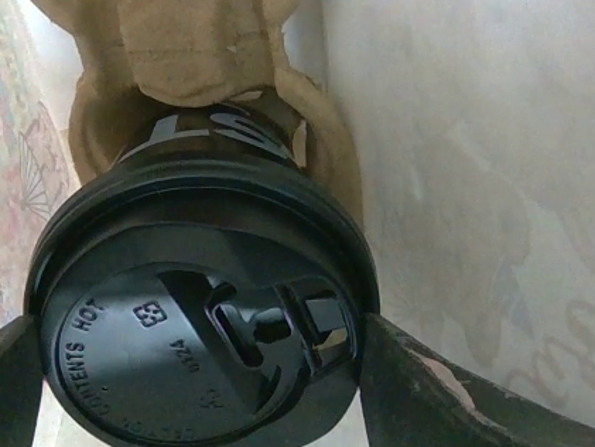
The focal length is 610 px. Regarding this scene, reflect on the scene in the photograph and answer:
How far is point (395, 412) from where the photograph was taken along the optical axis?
0.11 meters

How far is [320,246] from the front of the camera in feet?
0.45

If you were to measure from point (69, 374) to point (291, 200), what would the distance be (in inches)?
2.57

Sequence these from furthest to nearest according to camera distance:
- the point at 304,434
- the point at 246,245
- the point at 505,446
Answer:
the point at 304,434, the point at 246,245, the point at 505,446

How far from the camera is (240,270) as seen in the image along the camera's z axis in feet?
0.43

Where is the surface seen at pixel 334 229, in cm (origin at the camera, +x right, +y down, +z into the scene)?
(0.8, 0.2, 14.1)

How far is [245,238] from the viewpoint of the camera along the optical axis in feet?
0.42

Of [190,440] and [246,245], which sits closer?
[246,245]

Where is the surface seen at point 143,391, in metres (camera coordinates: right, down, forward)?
(-0.037, 0.040, 0.143)

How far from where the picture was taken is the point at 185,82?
0.684ft

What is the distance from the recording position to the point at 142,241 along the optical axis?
12.7 cm

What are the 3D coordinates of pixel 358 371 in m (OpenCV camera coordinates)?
(0.013, 0.034, 0.142)

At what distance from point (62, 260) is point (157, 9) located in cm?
10.5

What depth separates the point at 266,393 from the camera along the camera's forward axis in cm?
14.7

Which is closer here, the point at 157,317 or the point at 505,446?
the point at 505,446

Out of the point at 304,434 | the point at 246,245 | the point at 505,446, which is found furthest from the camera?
the point at 304,434

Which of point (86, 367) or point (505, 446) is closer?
point (505, 446)

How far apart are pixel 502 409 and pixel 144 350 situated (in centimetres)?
8.0

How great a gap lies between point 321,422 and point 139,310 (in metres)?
0.05

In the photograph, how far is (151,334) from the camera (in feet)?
0.45

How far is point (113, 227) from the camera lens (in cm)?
12.8

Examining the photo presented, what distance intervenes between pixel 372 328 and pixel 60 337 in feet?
0.23
